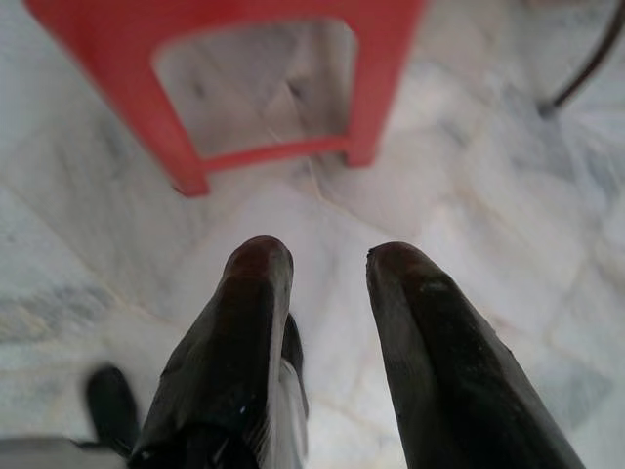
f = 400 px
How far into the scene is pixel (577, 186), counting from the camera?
Approximately 698 mm.

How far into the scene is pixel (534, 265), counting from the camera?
Approximately 685 mm.

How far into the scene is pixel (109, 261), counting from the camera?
Approximately 650 mm.

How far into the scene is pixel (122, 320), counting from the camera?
Approximately 644 mm.

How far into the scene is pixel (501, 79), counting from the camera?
Approximately 717 mm.

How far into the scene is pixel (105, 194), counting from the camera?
Approximately 658 mm.

